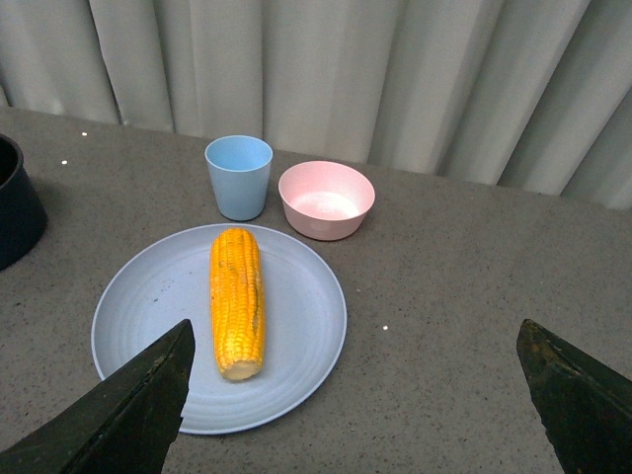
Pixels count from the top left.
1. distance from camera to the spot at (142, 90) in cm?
58.0 cm
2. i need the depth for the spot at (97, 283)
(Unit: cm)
40.2 cm
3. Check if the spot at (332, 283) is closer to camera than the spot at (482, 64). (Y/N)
Y
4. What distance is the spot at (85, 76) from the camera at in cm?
57.7 cm
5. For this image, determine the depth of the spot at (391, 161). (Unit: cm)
64.0 cm
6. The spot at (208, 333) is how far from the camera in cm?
36.5 cm
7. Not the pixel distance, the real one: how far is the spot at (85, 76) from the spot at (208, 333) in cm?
46.2 cm
